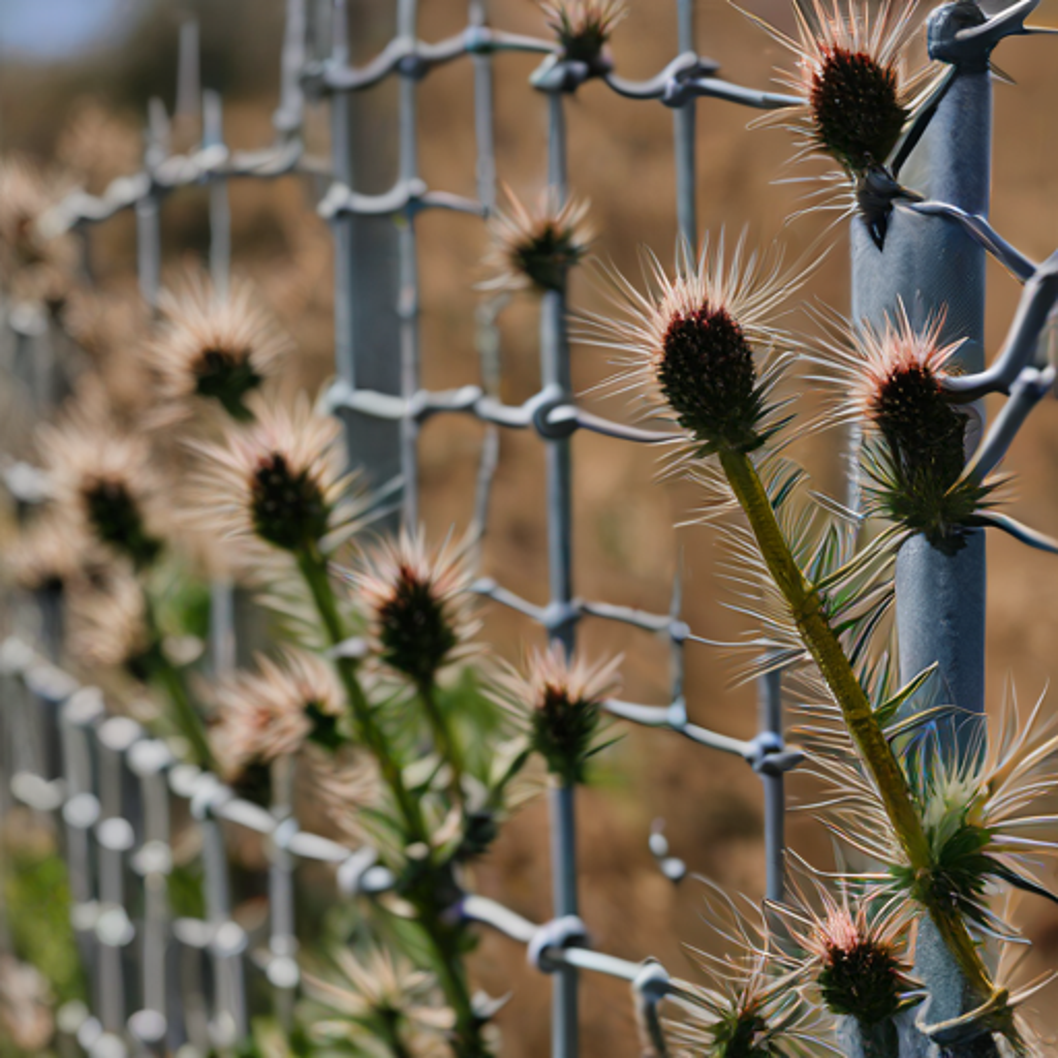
Query: From this vantage point, how far off is the thorny stem at (852,707)?
Options: 11 centimetres | 5 centimetres | 23 centimetres | 49 centimetres
Result: 49 centimetres
Query: How far is the dark purple thistle bud at (711,379) from where the picture was taken?
Options: 24 centimetres | 13 centimetres | 48 centimetres | 93 centimetres
Result: 48 centimetres
Query: Length of the straight line joining the surface at (685,813) and the thorny stem at (852,707)?
Options: 16 centimetres | 10 centimetres | 6 centimetres | 3 centimetres
Result: 16 centimetres
Query: Estimate the distance between the camera and the spiky flower head at (912,426).
Options: 21 centimetres | 72 centimetres | 48 centimetres | 32 centimetres
Result: 48 centimetres
Query: Work out how far the grey steel post at (926,292) is from the camera's viewpoint.
Options: 51 centimetres | 26 centimetres
Result: 51 centimetres
Query: If I'm looking through this camera, how far away is the surface at (972,668)?
Options: 29 centimetres | 51 centimetres
Result: 51 centimetres
Query: From the camera, how far is the surface at (685,813)?
Options: 64 centimetres | 102 centimetres
Result: 64 centimetres
Query: Relative to the camera, is the surface at (757,908) farther off than the surface at (633,870)?
Options: No | Yes
Result: No
